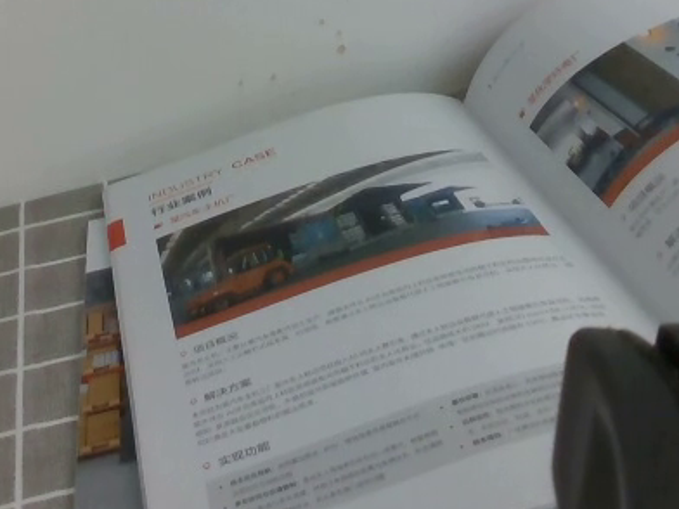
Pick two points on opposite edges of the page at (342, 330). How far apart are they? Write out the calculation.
Real size ≈ 20.9 cm
Edge pixels: (128, 359), (623, 293)
Size in the image = √((623 − 128)² + (359 − 293)²) = 499 px
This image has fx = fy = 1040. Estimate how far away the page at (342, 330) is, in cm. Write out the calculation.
Distance = focal length × real size / size in the image = 1040 × 20.9 / 499 = 43.6 cm
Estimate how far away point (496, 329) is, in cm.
40.8
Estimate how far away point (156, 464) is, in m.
0.400
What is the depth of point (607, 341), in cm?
10.5
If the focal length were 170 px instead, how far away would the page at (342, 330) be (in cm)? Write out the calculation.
Distance = focal length × real size / size in the image = 170 × 20.9 / 499 = 7.1 cm
